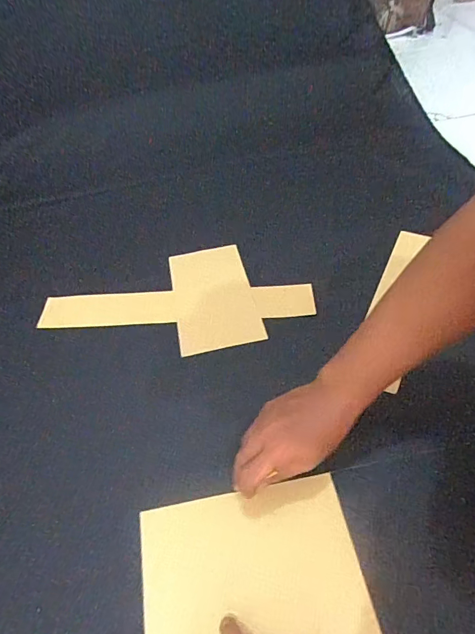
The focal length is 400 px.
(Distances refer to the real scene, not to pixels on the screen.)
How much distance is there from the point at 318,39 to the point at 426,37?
0.321 metres

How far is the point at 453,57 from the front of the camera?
1.222 metres

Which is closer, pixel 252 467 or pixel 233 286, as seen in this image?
pixel 252 467

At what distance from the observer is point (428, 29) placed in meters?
1.221

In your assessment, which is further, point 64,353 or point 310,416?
point 64,353

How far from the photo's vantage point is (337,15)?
1.180 m

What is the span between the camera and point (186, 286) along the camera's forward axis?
0.640 metres

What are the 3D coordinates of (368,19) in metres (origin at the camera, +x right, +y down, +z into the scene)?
(0.394, -0.892, 1.237)

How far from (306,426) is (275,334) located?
225 millimetres

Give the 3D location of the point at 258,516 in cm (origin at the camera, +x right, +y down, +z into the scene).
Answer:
(2.3, 21.9, 43.1)

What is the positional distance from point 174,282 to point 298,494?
36.8 cm

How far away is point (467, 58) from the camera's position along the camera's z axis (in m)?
1.220

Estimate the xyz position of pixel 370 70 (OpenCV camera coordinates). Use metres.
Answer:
(0.298, -0.552, 0.918)

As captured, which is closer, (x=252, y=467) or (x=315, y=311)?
(x=252, y=467)

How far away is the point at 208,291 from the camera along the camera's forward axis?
0.638 metres

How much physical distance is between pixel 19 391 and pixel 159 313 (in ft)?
0.766

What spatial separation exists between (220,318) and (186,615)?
14.48 inches

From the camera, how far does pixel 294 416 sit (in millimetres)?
382

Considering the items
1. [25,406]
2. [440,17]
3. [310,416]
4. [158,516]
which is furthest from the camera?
[440,17]

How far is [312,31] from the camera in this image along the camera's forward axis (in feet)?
3.918

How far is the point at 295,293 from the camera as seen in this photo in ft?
2.036

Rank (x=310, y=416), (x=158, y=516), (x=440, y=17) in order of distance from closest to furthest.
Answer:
(x=310, y=416) < (x=158, y=516) < (x=440, y=17)

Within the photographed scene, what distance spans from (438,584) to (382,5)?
140.0 cm
